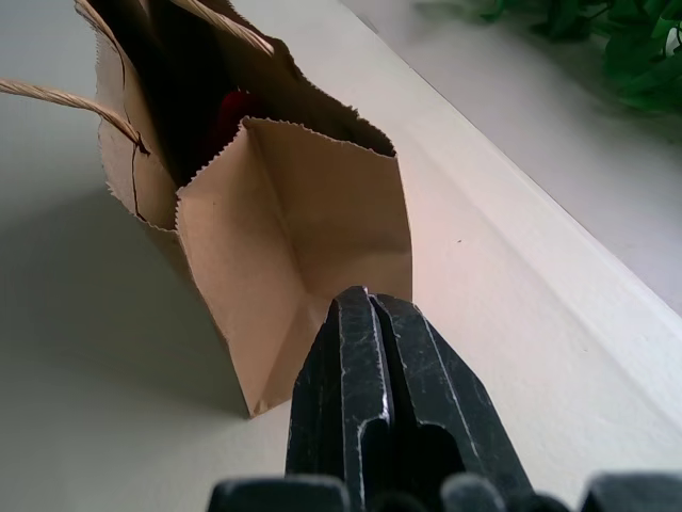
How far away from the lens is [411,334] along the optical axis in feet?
0.236

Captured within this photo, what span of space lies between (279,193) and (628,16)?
383mm

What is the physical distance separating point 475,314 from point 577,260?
0.082 m

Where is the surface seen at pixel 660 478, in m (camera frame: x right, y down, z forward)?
(0.036, 0.024, 0.046)

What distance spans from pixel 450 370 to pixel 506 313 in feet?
0.652

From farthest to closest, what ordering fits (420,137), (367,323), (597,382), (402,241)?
(420,137), (597,382), (402,241), (367,323)

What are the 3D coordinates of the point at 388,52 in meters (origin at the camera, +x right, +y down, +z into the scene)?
(0.048, -0.187, 0.386)

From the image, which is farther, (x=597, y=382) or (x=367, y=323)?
(x=597, y=382)

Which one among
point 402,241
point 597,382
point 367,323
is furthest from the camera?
point 597,382

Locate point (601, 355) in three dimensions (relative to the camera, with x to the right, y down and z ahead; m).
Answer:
(0.148, 0.056, 0.233)

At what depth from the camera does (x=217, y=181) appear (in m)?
0.124

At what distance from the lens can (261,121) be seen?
0.410ft

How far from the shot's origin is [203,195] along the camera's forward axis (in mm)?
119

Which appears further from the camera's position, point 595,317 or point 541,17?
point 541,17

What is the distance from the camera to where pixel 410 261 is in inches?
6.73

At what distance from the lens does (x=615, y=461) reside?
0.665ft

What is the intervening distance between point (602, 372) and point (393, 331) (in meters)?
0.211

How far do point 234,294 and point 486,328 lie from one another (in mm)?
156

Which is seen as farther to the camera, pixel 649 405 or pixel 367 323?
pixel 649 405

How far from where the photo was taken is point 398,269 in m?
0.171

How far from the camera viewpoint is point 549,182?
306 millimetres

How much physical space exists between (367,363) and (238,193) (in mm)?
83

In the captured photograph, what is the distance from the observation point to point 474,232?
0.278 meters
